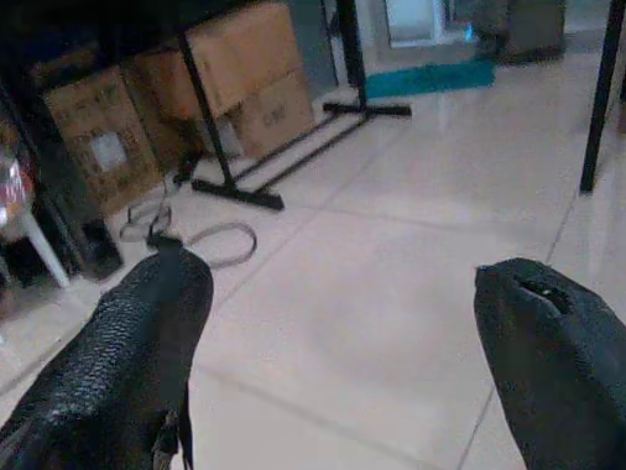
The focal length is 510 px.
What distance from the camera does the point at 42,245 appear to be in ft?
3.85

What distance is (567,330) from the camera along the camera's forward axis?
0.07m

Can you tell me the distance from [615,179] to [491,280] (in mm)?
1242

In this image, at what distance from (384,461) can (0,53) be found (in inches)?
40.47

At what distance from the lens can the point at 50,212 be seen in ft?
3.77

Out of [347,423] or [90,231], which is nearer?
[347,423]

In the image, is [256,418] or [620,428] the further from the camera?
[256,418]

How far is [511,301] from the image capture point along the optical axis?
87 millimetres

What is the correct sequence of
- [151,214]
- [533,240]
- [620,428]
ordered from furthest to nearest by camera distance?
[151,214] > [533,240] > [620,428]

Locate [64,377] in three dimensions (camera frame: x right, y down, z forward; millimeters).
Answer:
(-30, 17, 60)

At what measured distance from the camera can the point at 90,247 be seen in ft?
3.96

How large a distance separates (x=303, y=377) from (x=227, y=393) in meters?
0.14

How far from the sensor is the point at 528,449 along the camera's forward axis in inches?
3.25

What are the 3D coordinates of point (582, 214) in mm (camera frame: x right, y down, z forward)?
(563, -43, 1069)

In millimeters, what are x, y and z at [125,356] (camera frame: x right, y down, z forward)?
(-24, 16, 65)

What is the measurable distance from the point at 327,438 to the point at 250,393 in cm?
16.4

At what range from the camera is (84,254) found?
1.20 m

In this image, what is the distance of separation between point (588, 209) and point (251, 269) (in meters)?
0.73

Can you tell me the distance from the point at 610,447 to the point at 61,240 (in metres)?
1.34

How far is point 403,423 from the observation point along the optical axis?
76.0 cm

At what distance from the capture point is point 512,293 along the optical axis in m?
0.09

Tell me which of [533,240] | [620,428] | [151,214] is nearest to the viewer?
[620,428]

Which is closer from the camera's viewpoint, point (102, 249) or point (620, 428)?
point (620, 428)
